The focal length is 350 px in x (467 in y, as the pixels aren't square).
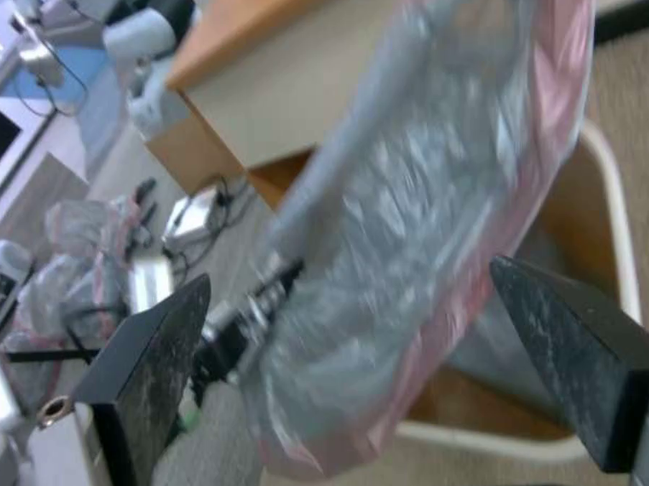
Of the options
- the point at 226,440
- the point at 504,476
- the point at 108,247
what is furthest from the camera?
the point at 108,247

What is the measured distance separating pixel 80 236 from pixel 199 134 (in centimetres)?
89.7

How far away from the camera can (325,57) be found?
40.9 cm

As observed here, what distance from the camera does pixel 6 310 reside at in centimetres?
204.6

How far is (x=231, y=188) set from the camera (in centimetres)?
121.1

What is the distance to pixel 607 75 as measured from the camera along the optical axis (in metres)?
0.622

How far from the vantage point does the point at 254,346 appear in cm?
27.1

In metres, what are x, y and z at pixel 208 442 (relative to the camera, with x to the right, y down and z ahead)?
(-0.256, 0.332, 0.778)

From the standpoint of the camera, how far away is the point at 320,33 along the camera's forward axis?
0.388m

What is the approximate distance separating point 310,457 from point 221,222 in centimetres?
97.8

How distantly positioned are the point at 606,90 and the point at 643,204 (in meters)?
0.192

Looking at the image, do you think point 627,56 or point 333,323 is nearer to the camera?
point 333,323

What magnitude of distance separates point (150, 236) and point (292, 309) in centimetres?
134.4

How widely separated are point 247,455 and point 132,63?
1.567 m

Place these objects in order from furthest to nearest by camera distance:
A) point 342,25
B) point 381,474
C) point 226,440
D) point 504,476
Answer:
point 226,440
point 381,474
point 504,476
point 342,25

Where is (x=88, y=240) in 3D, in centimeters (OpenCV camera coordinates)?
(-108.3, -1.0, 160.8)

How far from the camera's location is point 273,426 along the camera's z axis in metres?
0.250

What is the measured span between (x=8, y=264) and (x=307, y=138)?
2.424 metres

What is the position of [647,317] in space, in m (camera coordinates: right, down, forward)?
(0.418, 0.072, 0.450)

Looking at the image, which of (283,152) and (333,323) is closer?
(333,323)

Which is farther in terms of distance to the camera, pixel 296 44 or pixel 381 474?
pixel 381 474

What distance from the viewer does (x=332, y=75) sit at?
1.396 ft

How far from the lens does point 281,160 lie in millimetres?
670
